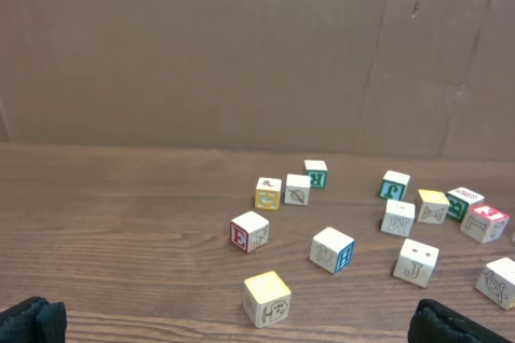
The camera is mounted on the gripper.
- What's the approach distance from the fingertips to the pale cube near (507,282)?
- around 7 inches
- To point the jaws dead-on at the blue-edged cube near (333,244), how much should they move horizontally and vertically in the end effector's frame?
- 4 inches to the right, then 5 inches down
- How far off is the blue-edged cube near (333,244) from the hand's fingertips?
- around 11 inches
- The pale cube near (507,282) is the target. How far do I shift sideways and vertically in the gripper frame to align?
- 10 inches to the right, then 5 inches down
